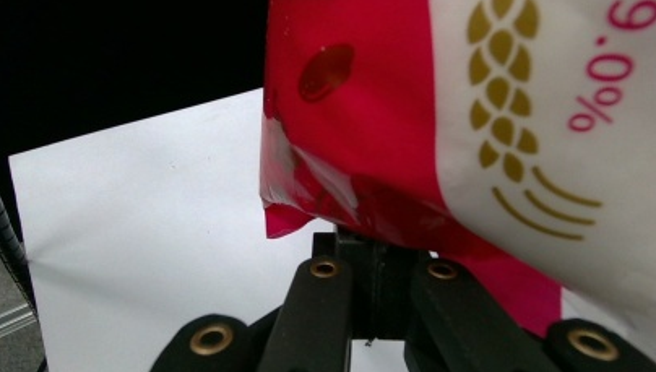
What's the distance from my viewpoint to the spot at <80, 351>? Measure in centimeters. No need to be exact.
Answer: around 18 centimeters
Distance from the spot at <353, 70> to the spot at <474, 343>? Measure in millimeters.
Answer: around 48 millimeters
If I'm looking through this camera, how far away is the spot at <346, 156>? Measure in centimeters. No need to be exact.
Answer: around 7 centimeters
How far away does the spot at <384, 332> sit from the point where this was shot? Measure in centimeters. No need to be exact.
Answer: around 8 centimeters
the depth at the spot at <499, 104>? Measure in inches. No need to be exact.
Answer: around 2 inches
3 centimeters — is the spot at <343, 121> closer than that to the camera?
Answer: no
